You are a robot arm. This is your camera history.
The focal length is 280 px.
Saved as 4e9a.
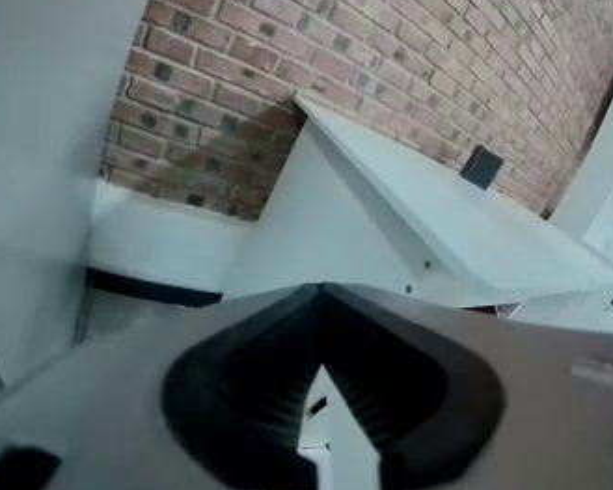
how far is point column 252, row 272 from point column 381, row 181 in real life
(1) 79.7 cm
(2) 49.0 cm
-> 2
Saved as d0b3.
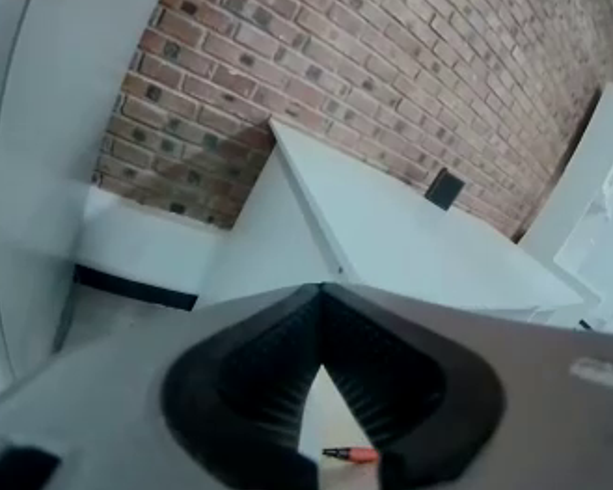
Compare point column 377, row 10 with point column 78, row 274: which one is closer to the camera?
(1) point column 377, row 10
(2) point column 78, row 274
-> 1
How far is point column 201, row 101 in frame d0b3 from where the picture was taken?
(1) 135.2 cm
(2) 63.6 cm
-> 2
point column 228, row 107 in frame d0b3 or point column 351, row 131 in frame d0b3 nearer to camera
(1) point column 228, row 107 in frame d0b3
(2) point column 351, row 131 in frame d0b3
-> 1
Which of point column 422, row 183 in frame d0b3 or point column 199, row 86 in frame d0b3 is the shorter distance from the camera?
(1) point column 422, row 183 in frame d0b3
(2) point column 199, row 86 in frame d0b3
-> 2
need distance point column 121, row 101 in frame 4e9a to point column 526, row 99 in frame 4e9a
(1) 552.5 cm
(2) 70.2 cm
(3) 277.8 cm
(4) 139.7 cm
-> 4
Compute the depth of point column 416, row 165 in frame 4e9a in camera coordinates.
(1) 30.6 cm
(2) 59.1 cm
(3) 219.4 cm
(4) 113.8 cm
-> 2
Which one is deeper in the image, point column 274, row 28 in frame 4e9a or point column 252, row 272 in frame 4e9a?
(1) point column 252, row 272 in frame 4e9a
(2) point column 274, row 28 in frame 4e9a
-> 1
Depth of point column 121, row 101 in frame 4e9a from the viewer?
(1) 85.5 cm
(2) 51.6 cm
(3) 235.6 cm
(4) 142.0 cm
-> 2
